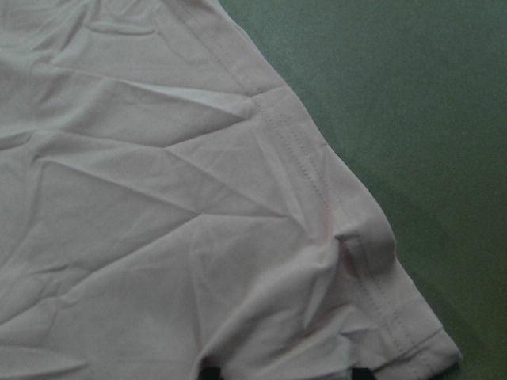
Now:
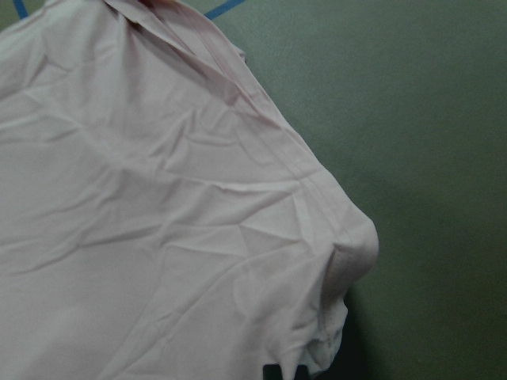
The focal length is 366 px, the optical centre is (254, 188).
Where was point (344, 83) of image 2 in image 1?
[366, 13]
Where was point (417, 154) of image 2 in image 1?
[493, 117]
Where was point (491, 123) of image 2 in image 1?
out of view
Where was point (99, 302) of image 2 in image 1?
out of view
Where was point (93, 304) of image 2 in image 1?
out of view
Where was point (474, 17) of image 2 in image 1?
out of view
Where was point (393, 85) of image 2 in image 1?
[442, 16]
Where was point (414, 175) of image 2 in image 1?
[493, 150]
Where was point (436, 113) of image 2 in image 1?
out of view
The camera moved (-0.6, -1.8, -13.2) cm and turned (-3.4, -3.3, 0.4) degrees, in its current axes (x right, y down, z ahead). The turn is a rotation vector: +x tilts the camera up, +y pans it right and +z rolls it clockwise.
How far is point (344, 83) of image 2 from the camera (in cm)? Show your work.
Same point in image 1: (366, 13)
Lens distortion: small
With the camera's turn undone = (366, 13) rotated by (3.4, 3.3, -0.4) degrees = (392, -19)
Parallax in y = -19 - 83 = -102 px
Pixels from centre = -19 - 188 = -207 px
Depth = (focal length * move down - pixels from centre * move ahead) / parallax = (366 * (-1.8) - (-207) * (-13.2)) / (-102) = (-658.8 - 2732.4) / (-102) = -3391.2 / (-102) = 33.2 cm
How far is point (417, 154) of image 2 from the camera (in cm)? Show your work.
Same point in image 1: (493, 117)
Lens distortion: small
With the camera's turn undone = (493, 117) rotated by (3.4, 3.3, -0.4) degrees = (527, 89)
Parallax in x = 527 - 417 = 110 px
Pixels from centre = 527 - 254 = 273 px
Depth = (focal length * move right - pixels from centre * move ahead) / parallax = (366 * (-0.6) - 273 * (-13.2)) / 110 = (-219.6 - (-3603.6)) / 110 = 3384 / 110 = 30.8 cm
